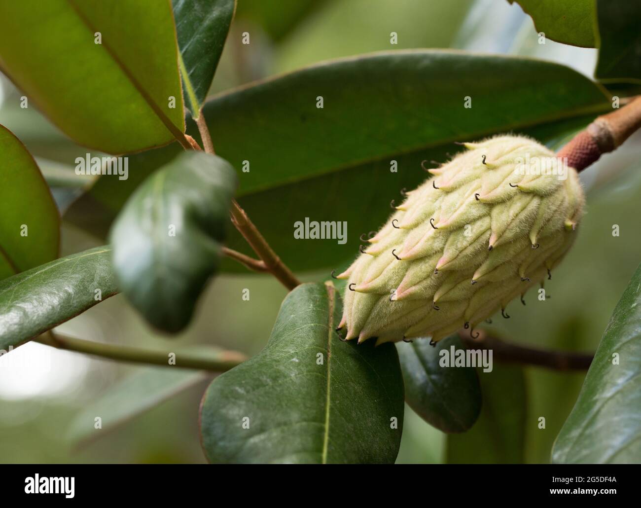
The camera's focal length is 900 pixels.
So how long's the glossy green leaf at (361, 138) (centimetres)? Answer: Approx. 17.8 cm
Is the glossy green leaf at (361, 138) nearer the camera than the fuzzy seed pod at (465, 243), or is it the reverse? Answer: The fuzzy seed pod
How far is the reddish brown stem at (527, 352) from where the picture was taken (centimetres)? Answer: Approx. 32.3 cm
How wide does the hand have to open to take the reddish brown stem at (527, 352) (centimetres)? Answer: Approx. 0.6 cm
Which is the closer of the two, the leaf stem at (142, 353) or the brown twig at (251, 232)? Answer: The brown twig
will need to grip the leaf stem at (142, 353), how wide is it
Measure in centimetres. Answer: Approx. 0.5 cm
